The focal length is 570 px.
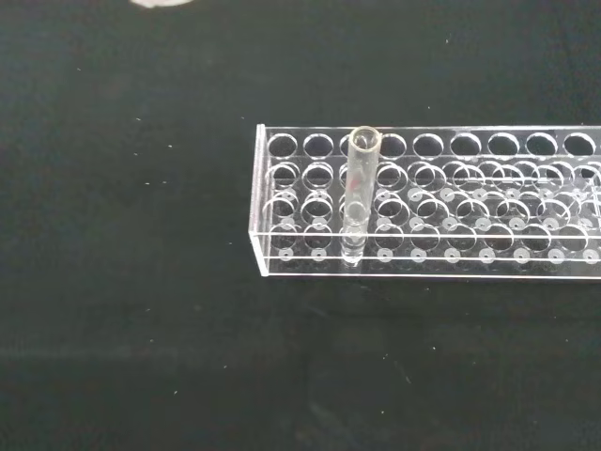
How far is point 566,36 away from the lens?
1.646ft

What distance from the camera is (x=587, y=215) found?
15.66 inches

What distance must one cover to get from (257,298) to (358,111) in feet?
0.59

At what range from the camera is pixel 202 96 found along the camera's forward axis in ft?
1.59

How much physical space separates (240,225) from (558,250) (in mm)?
224

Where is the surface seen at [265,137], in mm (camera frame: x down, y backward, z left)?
(-59, -380, 25)

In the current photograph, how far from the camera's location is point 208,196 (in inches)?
17.40

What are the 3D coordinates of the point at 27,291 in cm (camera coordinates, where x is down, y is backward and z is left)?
(4.6, -41.2, 19.6)

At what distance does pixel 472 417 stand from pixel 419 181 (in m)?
0.16

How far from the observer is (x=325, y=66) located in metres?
0.50

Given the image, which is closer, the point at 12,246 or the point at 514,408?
the point at 514,408

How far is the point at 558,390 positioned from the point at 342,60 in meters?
0.31

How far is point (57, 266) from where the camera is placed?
420 mm

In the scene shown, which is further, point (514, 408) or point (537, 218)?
point (537, 218)

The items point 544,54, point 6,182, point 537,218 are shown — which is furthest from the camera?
point 544,54

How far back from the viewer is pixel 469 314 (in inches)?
15.50

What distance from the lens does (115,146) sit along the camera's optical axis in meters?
0.47
